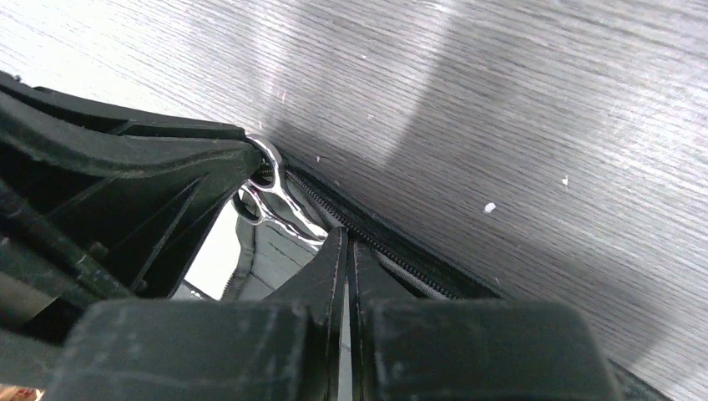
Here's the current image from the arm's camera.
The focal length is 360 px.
If I'm looking through this camera, how far away is pixel x=402, y=276? Use centimetres. Round it.

It's 16 centimetres away.

Distance of pixel x=25, y=336 relative to pixel x=589, y=149? Use centimetres. Round it.

Around 16 centimetres, point to point.

From the camera, how far is pixel x=629, y=297? Use centimetres. Round it.

14 centimetres or so.

What is the depth value of pixel x=12, y=296? Use centimetres. Round it.

7 centimetres.

